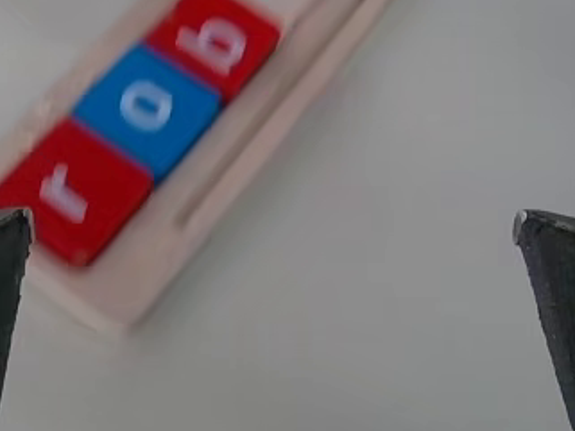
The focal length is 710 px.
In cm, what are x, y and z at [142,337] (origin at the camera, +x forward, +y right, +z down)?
(17.3, -3.6, 3.0)

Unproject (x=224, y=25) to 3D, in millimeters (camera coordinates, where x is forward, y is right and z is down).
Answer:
(210, -19, -57)

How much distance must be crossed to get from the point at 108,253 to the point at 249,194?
4.2 centimetres

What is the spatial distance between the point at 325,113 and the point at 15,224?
13.0cm

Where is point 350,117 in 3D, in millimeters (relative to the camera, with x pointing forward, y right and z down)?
(212, 18, -29)

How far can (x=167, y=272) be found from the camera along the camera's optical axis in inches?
7.12

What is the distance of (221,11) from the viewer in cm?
21.1

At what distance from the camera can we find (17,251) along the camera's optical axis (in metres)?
0.094

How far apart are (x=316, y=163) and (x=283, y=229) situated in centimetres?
2.3

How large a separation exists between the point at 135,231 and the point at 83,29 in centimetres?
6.4

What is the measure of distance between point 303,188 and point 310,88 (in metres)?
0.033

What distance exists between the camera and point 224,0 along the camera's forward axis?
213 millimetres

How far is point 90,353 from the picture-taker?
0.168 meters

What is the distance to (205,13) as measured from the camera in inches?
8.24

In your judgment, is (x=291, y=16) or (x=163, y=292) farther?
(x=291, y=16)

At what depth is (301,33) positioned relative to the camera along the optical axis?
21.6 centimetres

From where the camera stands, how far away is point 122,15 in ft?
0.668

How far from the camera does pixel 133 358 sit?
0.560 feet
